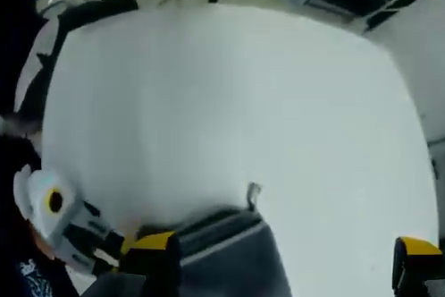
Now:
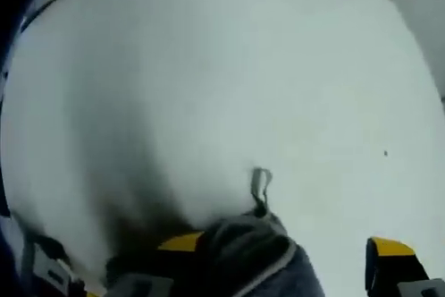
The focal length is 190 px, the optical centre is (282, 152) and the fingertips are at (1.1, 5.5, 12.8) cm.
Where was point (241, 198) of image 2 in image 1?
[236, 200]
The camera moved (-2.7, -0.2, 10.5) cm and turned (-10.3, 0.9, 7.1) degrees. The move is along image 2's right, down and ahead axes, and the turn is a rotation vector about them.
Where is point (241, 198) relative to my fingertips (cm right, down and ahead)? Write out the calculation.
Same point in image 1: (236, 200)
Lens distortion: too large to triangulate
Depth by eye ≈ 17.3 cm
Right of the camera ≈ -3.9 cm
Down from the camera ≈ 4.3 cm
From the fingertips = (right, down, depth) − fingertips = (-3.9, 4.3, 17.3) − (1.1, 5.5, 12.8) = (-5.0, -1.2, 4.5) cm
Would closing now pinch that exact spot? no
